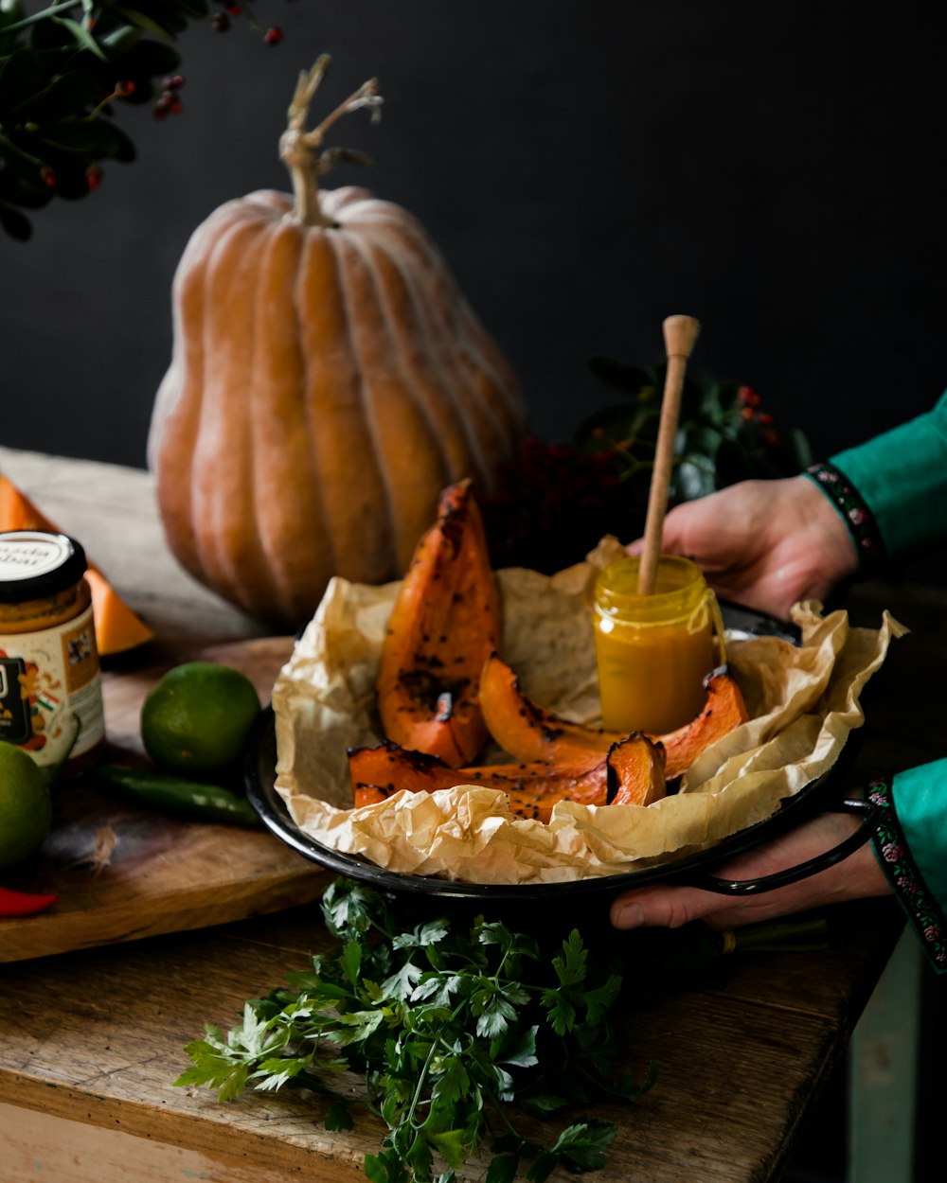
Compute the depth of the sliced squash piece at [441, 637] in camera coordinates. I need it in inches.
Approximately 49.3 in.
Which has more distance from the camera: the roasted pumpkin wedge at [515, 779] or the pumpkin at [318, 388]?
The pumpkin is further.
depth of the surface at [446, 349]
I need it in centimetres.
Around 143.1 cm.
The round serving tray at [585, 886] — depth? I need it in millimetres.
It's about 1010 mm away.
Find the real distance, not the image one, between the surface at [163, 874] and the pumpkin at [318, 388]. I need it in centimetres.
My estimate is 38.8 cm.
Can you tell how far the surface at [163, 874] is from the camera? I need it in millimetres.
Its depth is about 1132 mm.
